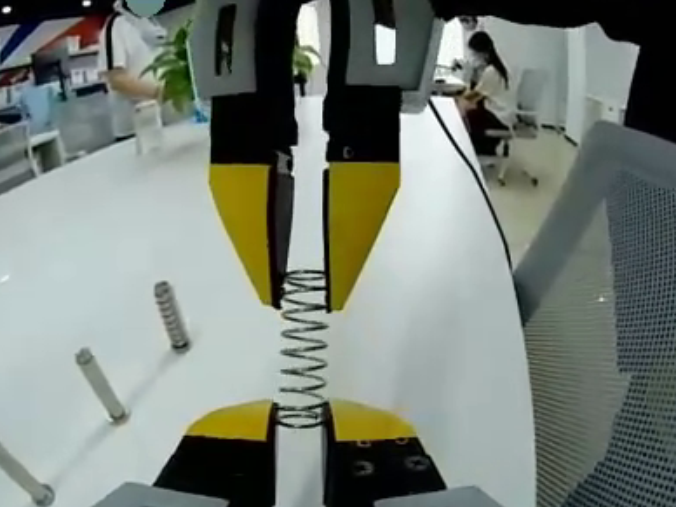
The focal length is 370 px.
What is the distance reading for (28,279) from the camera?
1.109 ft

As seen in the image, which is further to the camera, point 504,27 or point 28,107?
point 504,27

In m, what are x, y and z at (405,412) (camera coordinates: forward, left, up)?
(0.206, -0.041, -0.096)

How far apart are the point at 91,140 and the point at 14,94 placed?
274.0 cm

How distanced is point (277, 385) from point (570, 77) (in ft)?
16.235

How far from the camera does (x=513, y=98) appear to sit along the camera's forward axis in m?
2.450

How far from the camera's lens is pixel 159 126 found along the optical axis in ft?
2.842

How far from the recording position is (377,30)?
0.312 ft

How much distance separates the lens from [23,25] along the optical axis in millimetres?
3105

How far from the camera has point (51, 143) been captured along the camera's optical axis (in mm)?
2224

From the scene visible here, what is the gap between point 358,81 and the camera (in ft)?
0.323

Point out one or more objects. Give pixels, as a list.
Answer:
- grey mesh chair (664, 358)
- spring (302, 352)

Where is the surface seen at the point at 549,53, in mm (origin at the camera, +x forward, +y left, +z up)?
(3713, -2839, 2530)

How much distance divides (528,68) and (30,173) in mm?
4149

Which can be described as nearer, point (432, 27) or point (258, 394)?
point (432, 27)

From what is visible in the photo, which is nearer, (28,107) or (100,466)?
(100,466)

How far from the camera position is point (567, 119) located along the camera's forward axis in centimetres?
380.3

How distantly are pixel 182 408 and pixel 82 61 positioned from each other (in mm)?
5669
